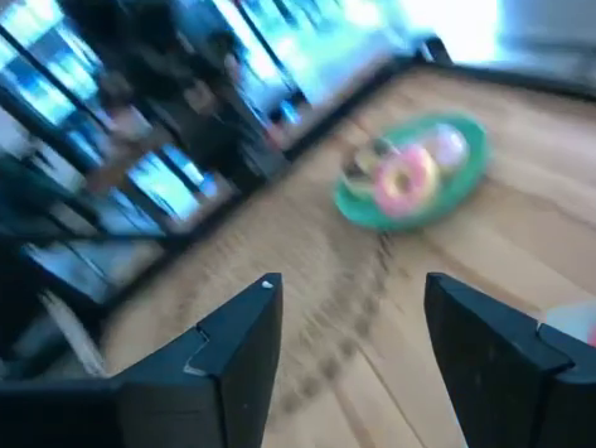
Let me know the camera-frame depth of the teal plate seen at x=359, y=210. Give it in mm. 519 mm
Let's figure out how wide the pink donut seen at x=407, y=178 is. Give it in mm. 81 mm
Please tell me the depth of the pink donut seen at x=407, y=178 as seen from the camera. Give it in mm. 475 mm
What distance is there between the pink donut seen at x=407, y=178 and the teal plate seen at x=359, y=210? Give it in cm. 7.6 cm
